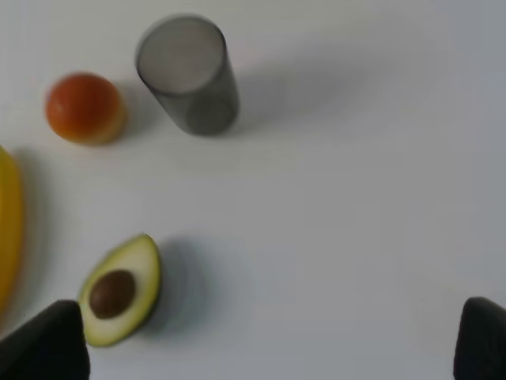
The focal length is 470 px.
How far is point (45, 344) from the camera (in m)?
0.102
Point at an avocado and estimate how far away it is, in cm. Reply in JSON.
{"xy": [118, 296], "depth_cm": 35.6}
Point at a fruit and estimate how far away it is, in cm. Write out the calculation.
Location: (84, 108)
Endpoints: (75, 141), (97, 76)
Apparent size = √((97 − 75)² + (141 − 76)²) = 69 px
Real size ≈ 5.9 cm
Distance from the camera = focal length × real size ÷ apparent size = 470 × 5.9 ÷ 69 = 40.2 cm
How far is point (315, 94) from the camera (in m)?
0.432
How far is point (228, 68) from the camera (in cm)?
35.8
